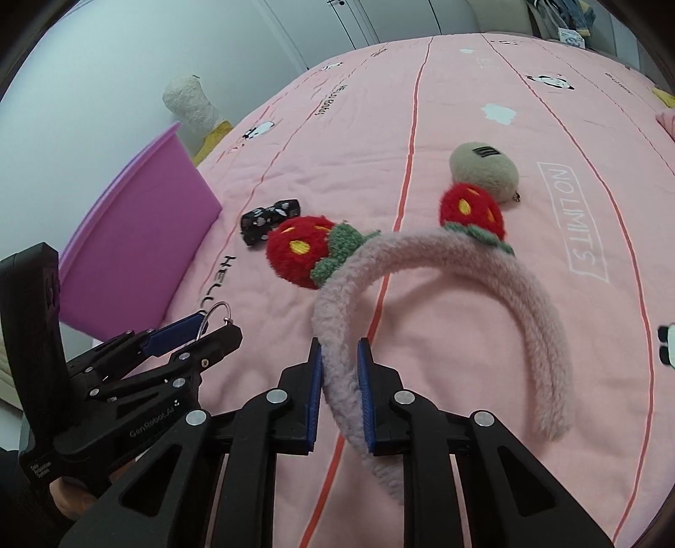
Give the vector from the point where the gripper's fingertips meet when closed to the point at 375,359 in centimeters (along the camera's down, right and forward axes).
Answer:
(1.6, 2.6, 5.4)

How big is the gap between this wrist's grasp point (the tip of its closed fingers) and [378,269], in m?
0.06

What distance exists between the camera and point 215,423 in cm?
6.8

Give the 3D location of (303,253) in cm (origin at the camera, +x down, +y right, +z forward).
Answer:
(-2.1, -2.2, 15.7)

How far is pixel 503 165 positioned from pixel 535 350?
0.17m

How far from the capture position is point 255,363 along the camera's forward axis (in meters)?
0.23

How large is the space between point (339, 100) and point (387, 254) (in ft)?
1.78

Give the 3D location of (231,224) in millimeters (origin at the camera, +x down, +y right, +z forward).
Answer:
(-98, -166, 369)

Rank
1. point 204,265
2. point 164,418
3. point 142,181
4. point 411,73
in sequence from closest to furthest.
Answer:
point 164,418, point 142,181, point 204,265, point 411,73

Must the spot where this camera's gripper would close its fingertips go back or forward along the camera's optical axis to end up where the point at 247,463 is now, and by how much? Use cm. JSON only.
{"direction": "back", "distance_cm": 7.8}

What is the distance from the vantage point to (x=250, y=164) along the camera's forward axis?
46.4cm

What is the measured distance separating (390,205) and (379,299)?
0.361 ft

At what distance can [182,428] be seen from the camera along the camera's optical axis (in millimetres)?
58

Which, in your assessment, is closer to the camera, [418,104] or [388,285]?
[388,285]

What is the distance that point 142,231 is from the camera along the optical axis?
27.3cm

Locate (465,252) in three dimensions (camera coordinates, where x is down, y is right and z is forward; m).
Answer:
(-0.024, 0.085, 0.159)

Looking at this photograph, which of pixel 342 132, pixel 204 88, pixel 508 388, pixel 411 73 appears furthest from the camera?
pixel 204 88

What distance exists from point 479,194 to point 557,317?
0.11m

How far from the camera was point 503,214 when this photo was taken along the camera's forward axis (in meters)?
0.20

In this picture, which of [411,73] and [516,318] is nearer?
[516,318]

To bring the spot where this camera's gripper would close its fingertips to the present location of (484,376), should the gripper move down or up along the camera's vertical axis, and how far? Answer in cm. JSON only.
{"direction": "down", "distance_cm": 2.1}

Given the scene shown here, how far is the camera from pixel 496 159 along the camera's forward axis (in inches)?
7.40

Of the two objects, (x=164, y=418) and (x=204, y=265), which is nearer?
(x=164, y=418)

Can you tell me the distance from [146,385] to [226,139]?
0.81 metres

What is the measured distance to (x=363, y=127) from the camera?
376 mm

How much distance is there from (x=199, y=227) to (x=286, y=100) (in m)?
0.60

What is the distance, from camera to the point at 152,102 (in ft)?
3.70
